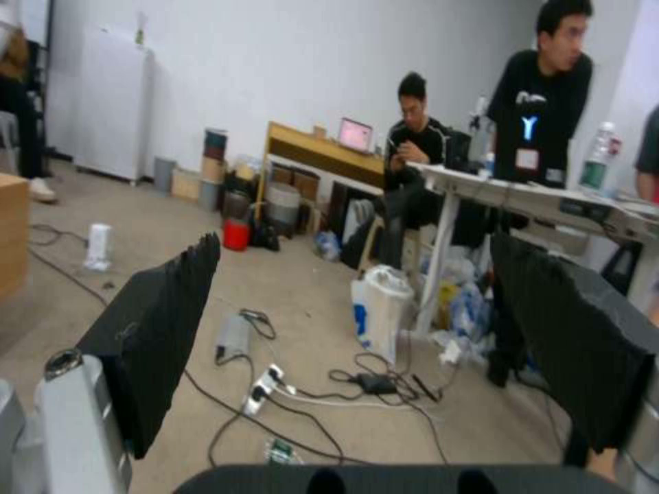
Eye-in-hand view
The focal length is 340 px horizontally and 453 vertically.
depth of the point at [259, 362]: 131.1 centimeters
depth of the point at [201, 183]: 327.0 centimeters
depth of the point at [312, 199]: 384.1 centimeters
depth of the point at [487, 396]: 160.7 centimeters
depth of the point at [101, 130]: 316.8 centimeters
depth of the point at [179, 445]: 88.8 centimeters
